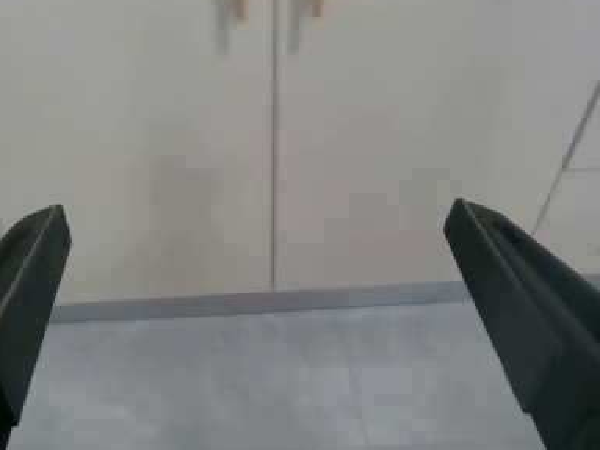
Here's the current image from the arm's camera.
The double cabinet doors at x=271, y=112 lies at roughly 63 centimeters from the camera.
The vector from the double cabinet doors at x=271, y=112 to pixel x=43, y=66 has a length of 27 centimeters.
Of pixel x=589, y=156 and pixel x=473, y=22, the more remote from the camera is pixel x=589, y=156.
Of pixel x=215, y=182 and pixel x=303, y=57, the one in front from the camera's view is pixel x=303, y=57.
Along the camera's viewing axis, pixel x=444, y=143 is 70 centimeters out.
